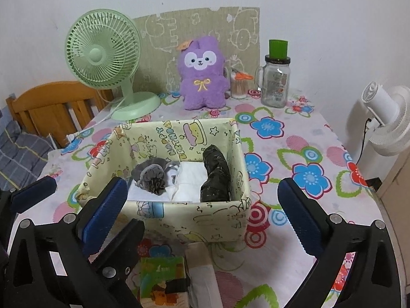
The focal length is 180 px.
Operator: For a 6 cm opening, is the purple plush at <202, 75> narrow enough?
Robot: No
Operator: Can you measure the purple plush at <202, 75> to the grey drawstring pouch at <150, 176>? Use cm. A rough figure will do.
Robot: ~32 cm
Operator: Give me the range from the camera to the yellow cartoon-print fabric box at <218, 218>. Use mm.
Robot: Somewhere near 162 mm.
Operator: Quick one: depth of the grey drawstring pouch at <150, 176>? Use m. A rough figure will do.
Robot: Somewhere near 0.26 m.
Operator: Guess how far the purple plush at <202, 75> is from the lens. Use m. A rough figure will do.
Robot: About 0.48 m from the camera.
